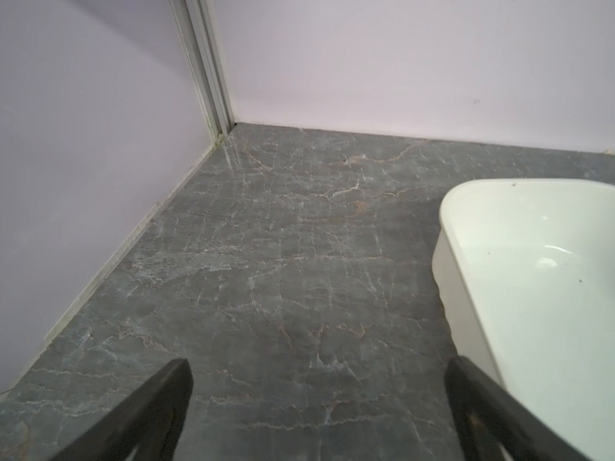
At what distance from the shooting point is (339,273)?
0.766ft

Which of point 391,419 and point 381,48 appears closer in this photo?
point 391,419

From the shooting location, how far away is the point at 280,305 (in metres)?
0.22

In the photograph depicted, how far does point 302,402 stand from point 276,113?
0.40 metres

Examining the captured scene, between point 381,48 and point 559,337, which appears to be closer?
point 559,337

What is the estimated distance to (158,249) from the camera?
0.27 m

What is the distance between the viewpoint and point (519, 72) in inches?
12.87

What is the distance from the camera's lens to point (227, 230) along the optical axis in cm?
27.7

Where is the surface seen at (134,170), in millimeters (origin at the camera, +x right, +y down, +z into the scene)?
(-202, -66, 309)

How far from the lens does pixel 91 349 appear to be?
0.20 m

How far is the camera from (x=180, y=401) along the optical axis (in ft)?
0.31

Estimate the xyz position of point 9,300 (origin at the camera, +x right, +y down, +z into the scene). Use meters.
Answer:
(-0.231, 0.051, 0.208)

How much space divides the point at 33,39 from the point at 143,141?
11.7cm

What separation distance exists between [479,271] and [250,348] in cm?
19.8

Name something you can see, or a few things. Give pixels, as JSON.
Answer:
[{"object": "white tub", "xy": [456, 304]}]

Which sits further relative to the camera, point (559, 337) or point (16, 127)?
point (16, 127)

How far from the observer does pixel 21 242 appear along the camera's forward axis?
8.40 inches

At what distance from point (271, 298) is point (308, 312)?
0.112ft
